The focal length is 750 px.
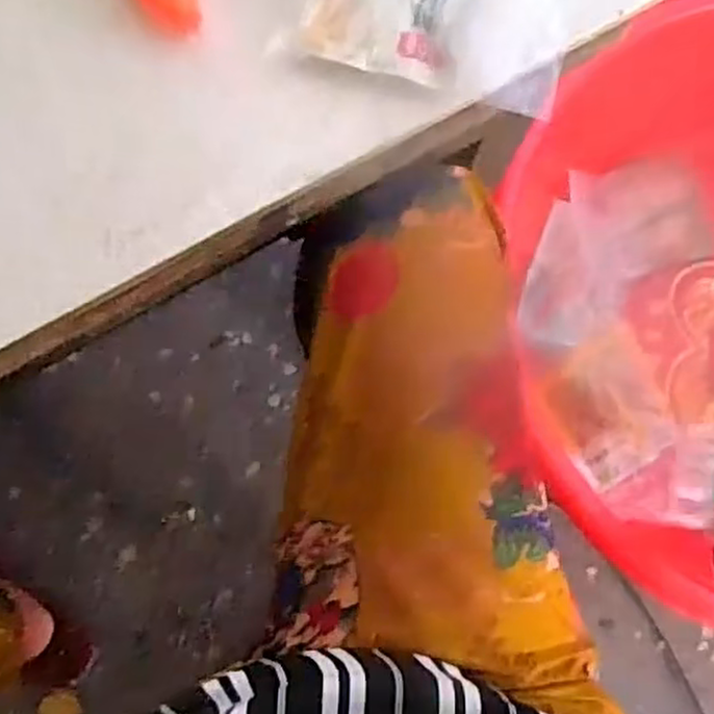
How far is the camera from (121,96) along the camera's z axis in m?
0.373

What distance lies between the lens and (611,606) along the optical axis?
2.533 feet

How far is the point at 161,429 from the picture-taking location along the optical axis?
801 millimetres

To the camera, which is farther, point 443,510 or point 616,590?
point 616,590

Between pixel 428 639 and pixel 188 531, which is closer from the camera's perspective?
pixel 428 639

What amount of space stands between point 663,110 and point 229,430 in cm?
62.7

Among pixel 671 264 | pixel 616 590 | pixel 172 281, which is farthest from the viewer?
pixel 671 264

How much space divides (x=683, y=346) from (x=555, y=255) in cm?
18.4

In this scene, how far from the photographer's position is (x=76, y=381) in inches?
31.66

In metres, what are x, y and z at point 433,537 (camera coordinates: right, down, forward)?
(0.040, 0.094, 0.382)

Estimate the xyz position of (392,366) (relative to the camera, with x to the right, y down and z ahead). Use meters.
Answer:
(0.019, 0.006, 0.387)

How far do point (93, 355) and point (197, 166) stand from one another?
48.6 centimetres

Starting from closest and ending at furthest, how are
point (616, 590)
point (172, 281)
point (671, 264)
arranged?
point (172, 281) < point (616, 590) < point (671, 264)

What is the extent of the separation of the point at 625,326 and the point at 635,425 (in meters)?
0.116

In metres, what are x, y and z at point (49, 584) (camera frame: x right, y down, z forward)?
(-0.301, 0.226, 0.755)

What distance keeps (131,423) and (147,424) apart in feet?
0.053

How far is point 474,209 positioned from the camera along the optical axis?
41.9 cm

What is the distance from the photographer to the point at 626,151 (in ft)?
3.029

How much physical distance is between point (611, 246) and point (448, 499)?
0.554m

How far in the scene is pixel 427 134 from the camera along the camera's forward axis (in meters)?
0.385

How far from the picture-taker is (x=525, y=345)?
0.820 m

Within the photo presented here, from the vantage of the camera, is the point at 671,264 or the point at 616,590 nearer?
the point at 616,590

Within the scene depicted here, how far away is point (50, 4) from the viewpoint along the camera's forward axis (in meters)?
0.381
